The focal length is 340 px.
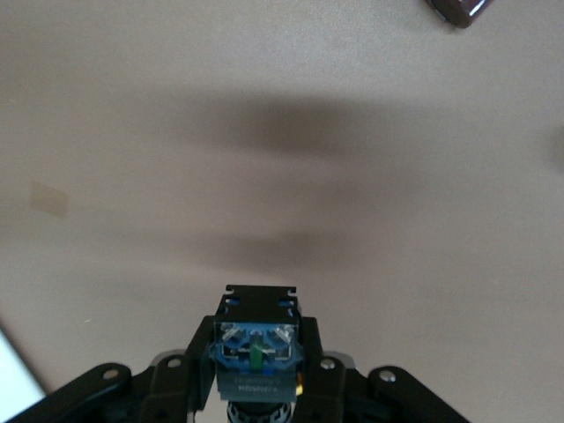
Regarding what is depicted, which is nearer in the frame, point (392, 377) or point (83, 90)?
point (392, 377)

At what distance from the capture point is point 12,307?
306 mm

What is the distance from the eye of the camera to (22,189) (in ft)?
0.851

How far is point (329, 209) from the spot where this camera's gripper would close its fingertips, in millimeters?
109

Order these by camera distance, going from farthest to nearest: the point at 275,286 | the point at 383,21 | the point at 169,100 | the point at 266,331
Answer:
1. the point at 169,100
2. the point at 383,21
3. the point at 275,286
4. the point at 266,331

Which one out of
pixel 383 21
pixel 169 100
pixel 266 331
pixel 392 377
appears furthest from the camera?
pixel 169 100

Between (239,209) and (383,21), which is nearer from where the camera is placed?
(383,21)

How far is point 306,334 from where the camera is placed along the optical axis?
139 millimetres

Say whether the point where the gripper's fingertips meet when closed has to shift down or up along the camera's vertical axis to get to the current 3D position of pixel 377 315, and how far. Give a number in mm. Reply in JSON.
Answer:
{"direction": "down", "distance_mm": 22}

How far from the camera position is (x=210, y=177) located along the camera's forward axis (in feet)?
0.792

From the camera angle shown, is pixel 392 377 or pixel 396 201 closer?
pixel 392 377

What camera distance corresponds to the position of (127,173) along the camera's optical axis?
24.6cm

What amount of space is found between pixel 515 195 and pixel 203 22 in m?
0.229

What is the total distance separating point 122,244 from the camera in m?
0.270

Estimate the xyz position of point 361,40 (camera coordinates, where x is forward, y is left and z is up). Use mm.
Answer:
(200, -46, 102)

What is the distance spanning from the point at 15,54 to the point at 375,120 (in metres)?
0.238

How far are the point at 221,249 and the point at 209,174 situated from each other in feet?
0.196

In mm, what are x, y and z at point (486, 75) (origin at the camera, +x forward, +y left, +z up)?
(200, -120, 82)

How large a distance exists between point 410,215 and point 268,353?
0.490 feet

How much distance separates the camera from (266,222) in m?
0.250

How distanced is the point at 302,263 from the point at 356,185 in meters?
0.072

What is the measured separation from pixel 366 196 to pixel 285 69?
9.8 centimetres

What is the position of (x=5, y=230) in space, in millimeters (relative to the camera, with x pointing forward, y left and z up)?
(275, 227, -14)

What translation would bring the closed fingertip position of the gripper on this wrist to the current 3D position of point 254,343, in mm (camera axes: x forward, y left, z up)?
(-28, 1, 8)

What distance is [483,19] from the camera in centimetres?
19.0

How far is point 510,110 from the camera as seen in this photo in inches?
8.13

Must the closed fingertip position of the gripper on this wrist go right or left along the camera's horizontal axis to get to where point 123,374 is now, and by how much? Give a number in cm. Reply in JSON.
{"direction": "left", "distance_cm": 4.1}
